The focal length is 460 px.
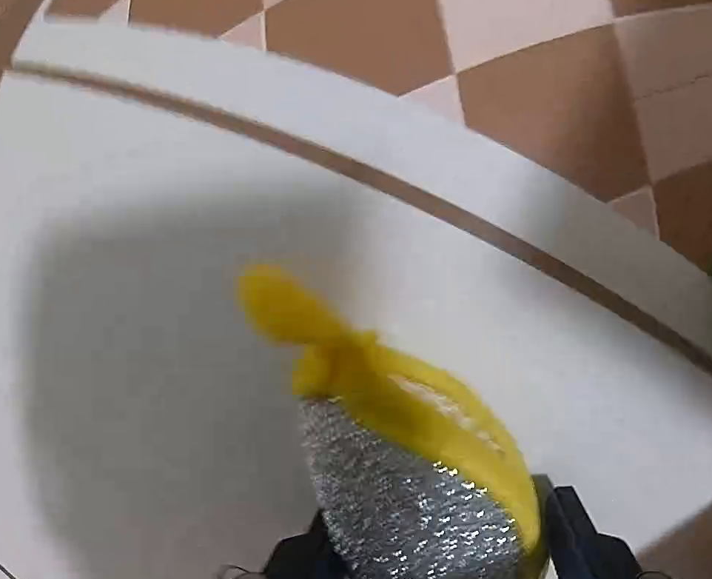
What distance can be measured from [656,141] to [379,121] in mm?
70

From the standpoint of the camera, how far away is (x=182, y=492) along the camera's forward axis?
0.378ft

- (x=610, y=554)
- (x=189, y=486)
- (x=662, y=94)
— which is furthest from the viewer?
(x=189, y=486)

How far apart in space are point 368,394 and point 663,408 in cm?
7.7

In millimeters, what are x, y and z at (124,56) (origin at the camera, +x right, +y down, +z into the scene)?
(-75, -74, 115)

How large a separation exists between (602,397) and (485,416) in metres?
0.035

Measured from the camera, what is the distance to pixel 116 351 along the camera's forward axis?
11.7cm

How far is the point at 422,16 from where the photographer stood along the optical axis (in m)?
0.102

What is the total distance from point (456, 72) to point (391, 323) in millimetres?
64

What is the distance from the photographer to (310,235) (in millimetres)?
107

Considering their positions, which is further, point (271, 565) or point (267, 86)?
point (267, 86)

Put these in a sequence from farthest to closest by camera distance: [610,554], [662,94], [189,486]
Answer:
1. [189,486]
2. [662,94]
3. [610,554]

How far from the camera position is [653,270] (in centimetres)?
9.4

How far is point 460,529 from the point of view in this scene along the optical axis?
0.264ft

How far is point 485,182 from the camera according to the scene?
100 millimetres

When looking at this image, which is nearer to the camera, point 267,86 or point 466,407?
point 466,407

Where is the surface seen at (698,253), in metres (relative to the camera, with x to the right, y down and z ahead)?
(0.085, -0.013, 0.092)

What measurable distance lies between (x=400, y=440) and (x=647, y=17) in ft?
0.426

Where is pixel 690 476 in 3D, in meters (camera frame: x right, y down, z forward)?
(0.092, 0.049, 0.093)

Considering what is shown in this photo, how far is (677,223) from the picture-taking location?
9.3 cm

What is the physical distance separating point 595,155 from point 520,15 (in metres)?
0.043

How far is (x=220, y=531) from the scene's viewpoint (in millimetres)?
114

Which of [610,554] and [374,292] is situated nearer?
[610,554]
